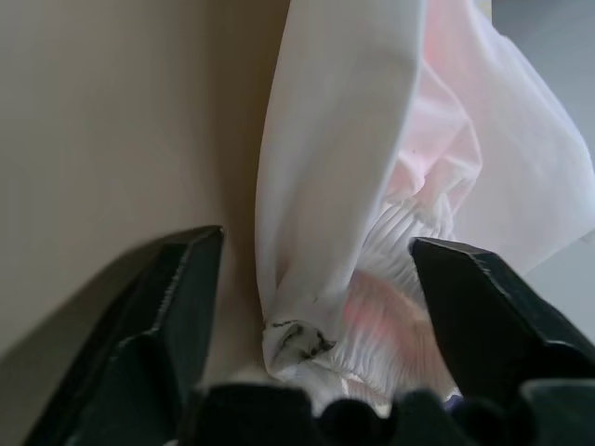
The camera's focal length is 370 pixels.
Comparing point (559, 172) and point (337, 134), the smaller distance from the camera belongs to point (337, 134).
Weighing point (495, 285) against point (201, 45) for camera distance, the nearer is point (495, 285).
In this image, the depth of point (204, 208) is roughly 9.6 cm.
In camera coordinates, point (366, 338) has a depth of 10.7 cm.
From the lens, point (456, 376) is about 8.1 cm away.
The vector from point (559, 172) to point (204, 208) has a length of 13.3 cm.
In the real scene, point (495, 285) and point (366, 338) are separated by 4.7 cm, point to point.
